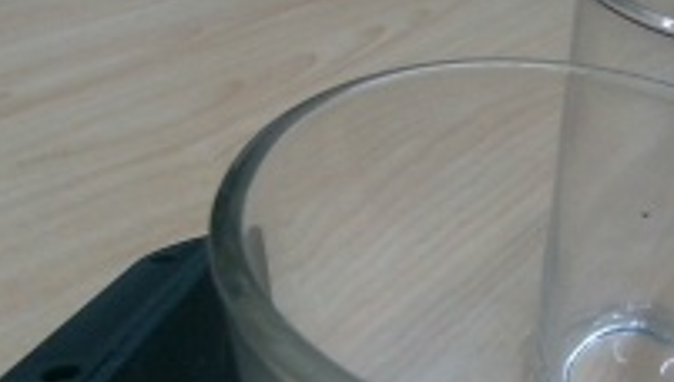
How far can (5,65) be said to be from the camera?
0.360 meters

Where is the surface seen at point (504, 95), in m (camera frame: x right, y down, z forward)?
(0.027, -0.015, 0.114)

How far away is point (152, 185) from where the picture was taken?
27.2 centimetres

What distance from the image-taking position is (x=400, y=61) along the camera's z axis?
0.352 meters

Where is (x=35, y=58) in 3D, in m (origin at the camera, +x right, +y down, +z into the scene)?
(-0.134, -0.059, 0.364)

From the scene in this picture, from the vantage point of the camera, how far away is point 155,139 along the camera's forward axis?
29.9 centimetres

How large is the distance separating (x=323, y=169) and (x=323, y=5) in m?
0.332

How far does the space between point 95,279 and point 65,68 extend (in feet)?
0.508

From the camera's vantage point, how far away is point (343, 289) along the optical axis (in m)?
0.111

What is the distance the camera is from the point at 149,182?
27.4 centimetres

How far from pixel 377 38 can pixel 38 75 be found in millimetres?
155

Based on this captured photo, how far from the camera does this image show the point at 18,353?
0.207 metres

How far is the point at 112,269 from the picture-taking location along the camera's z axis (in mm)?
234

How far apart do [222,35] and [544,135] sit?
0.283m

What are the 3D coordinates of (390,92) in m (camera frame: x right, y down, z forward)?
(0.008, -0.014, 0.102)

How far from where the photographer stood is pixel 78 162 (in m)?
0.287
